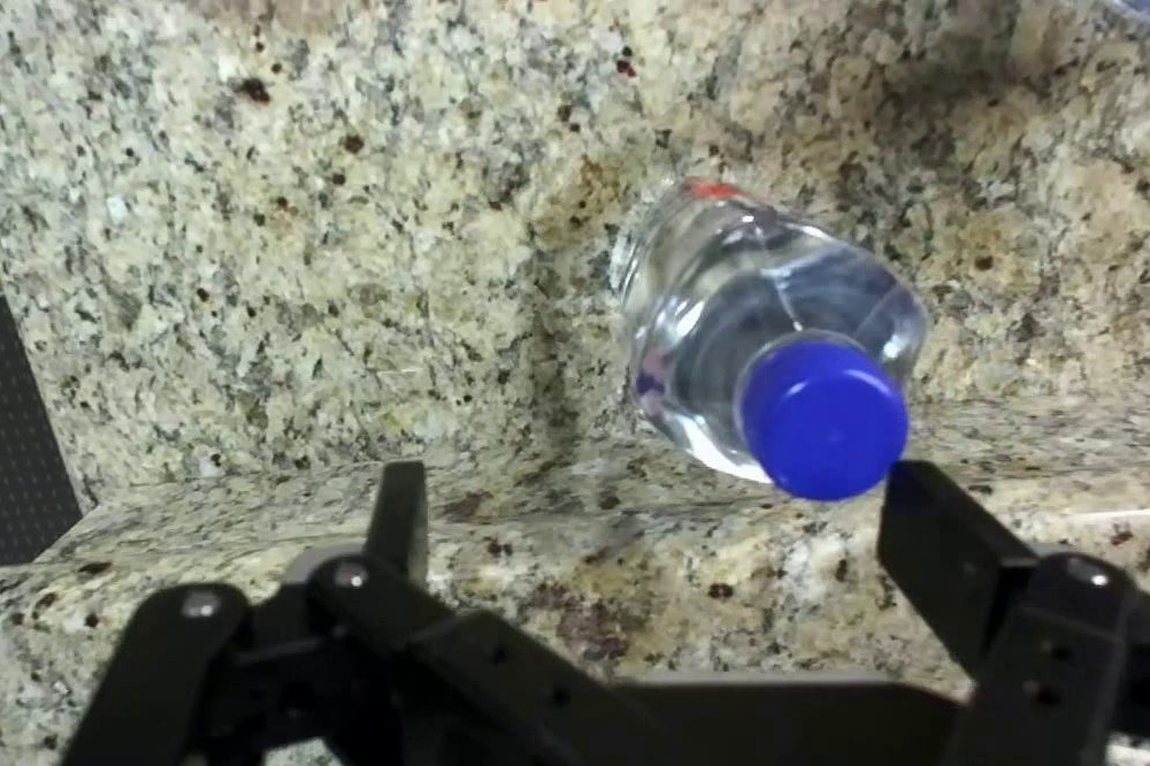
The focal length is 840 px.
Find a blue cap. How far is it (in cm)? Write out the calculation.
Location: (826, 419)
Edge pixels: (763, 356), (878, 482)
Apparent span = √((878 − 763)² + (482 − 356)²) = 171 px
True span ≈ 3.3 cm
Depth = focal length × true span ÷ apparent span = 840 × 3.3 ÷ 171 = 16.2 cm
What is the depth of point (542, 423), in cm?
36.1
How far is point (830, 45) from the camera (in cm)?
30.1
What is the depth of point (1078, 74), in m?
0.30
